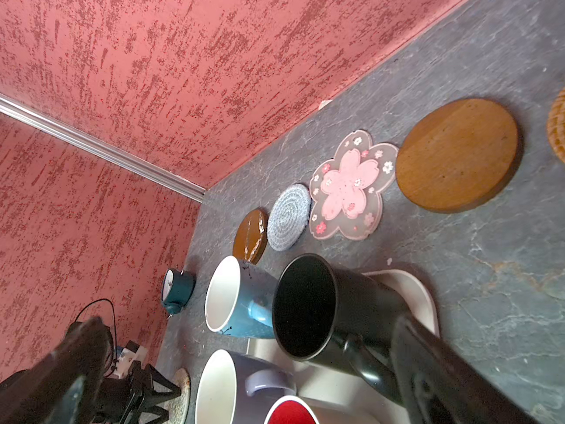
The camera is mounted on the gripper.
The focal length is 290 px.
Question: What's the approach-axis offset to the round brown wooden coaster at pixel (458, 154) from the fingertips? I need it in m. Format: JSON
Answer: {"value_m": 0.191}

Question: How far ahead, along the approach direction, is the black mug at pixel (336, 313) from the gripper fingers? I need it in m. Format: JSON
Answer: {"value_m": 0.087}

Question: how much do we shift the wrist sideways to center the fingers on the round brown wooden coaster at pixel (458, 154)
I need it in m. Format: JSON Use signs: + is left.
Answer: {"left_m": -0.198}

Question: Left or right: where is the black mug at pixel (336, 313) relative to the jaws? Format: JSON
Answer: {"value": "right"}

